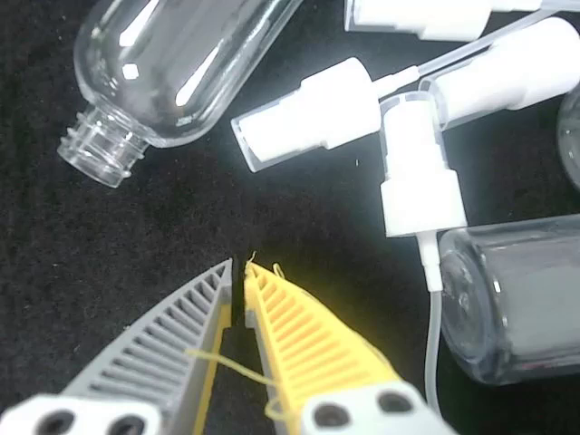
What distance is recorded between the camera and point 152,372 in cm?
8.9

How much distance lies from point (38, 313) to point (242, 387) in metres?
0.076

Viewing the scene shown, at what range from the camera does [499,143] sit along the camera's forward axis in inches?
5.99

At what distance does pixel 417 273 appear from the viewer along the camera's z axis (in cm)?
14.6

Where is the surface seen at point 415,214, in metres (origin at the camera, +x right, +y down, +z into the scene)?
(0.043, 0.001, 0.130)

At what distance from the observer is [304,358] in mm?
94

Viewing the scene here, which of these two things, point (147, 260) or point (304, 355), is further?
point (147, 260)

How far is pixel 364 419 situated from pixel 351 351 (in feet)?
0.072

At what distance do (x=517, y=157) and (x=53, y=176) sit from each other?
167 mm

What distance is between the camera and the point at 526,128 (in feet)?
0.501

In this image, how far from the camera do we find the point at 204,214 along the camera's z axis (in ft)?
0.479

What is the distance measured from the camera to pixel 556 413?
14.8 centimetres

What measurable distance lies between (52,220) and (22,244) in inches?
0.52

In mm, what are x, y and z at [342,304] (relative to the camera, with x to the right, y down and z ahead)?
(22, 32, 146)

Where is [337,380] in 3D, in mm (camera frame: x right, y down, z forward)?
(12, 36, 88)

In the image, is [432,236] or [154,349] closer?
[154,349]

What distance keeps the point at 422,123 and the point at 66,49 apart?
129mm

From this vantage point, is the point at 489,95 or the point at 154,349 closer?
the point at 154,349

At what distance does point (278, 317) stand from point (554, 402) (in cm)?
11.4

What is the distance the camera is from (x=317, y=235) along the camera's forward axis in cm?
14.7

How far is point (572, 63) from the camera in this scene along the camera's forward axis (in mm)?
136
